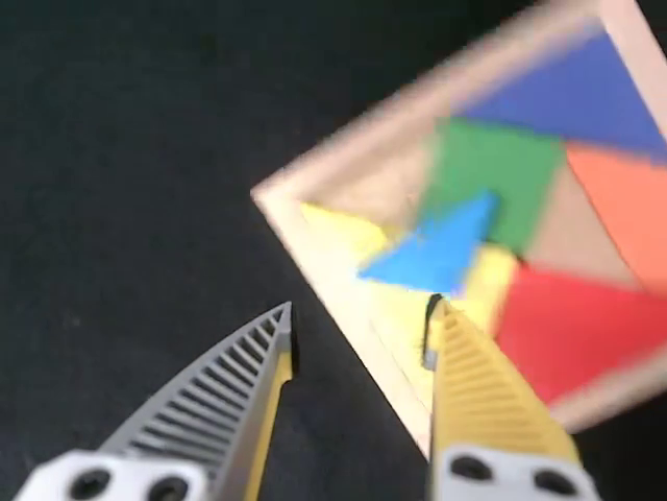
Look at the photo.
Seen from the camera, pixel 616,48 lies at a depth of 135 mm.
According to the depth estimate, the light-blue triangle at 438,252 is 145 mm from the camera.
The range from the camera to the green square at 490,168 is 142 mm.
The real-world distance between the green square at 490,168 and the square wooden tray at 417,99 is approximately 31 mm.
